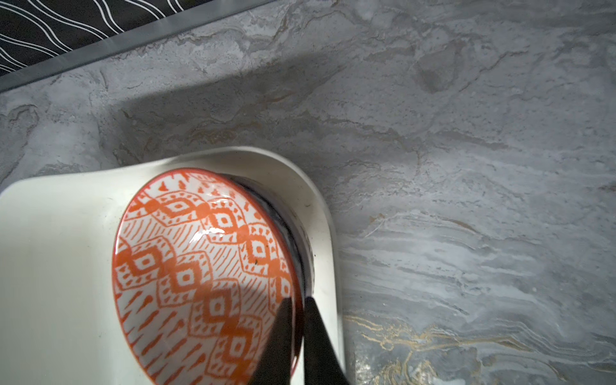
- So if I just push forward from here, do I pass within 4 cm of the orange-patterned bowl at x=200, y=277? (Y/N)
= N
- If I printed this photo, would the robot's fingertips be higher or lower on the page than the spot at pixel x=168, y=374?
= higher
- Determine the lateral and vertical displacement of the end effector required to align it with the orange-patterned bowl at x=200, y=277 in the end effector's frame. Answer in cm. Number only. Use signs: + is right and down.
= (-6.8, 3.6)
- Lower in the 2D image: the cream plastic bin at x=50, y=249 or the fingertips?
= the fingertips
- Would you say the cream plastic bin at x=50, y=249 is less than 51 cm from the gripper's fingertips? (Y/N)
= Y
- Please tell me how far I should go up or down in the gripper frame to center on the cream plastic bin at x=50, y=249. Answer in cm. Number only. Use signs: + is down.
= 4.2
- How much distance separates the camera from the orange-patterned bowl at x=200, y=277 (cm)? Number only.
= 15.4
